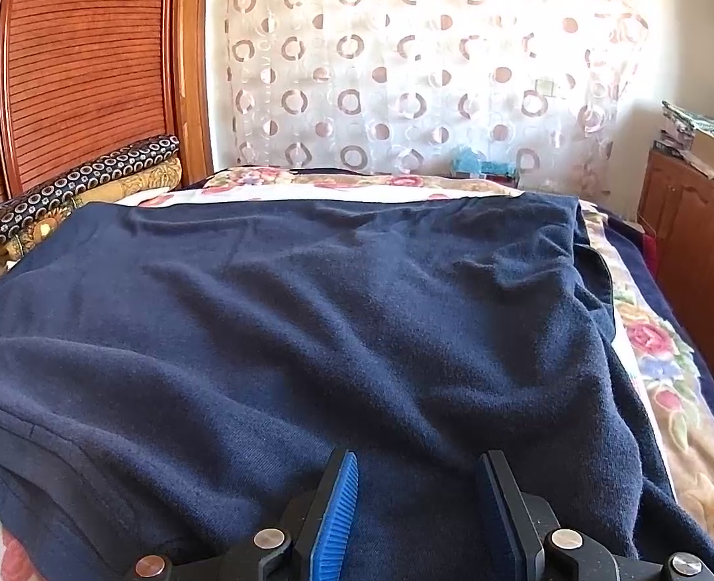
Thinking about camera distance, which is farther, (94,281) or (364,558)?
(94,281)

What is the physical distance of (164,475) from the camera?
0.113m

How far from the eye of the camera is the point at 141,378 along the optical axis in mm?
145

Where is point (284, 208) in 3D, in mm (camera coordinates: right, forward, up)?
(-61, 339, 70)

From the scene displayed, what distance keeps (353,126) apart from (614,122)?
1.326m

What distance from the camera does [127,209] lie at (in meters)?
0.428

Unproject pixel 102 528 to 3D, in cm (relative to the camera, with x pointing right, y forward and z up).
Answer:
(-9.0, 10.1, -7.3)

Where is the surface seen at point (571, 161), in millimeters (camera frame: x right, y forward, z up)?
(1030, 1786, 685)

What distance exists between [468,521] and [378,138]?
7.034ft

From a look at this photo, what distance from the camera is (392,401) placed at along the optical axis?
13.4 cm

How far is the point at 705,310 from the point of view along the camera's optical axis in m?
1.080

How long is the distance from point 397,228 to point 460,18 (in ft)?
6.439

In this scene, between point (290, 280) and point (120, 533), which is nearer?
point (120, 533)

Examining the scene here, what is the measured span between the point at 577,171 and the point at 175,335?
2.085m

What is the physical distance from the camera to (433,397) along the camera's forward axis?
5.29 inches

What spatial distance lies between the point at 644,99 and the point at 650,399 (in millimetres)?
1838

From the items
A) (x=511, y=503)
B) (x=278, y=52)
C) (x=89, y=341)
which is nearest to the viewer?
(x=511, y=503)

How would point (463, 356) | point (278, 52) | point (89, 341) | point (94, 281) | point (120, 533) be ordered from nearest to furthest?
point (120, 533), point (463, 356), point (89, 341), point (94, 281), point (278, 52)

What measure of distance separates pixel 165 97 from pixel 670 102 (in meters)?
2.235

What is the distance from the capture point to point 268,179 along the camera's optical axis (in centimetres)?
146.2

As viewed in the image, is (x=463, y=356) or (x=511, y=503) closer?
(x=511, y=503)

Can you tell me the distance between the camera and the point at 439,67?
5.929 feet

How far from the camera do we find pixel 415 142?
6.620ft
